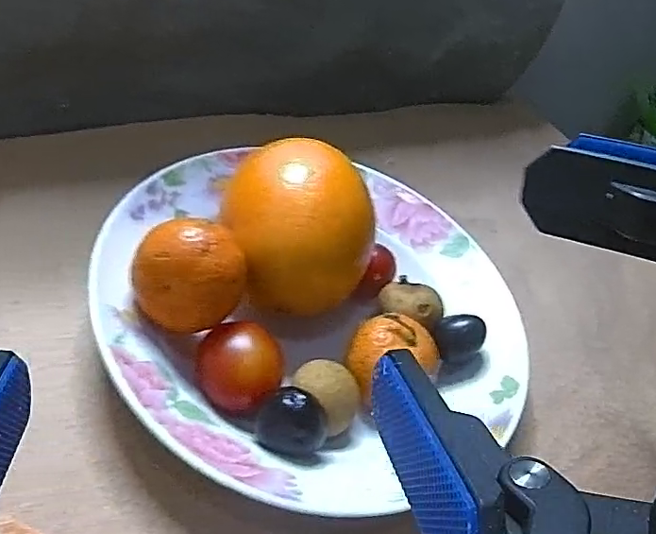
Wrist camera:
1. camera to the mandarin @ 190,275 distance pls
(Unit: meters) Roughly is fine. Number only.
0.19
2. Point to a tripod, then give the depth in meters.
tripod not visible
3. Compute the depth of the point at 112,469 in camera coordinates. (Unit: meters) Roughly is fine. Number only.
0.18
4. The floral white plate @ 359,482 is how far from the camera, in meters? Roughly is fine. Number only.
0.18
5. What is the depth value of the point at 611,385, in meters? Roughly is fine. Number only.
0.28
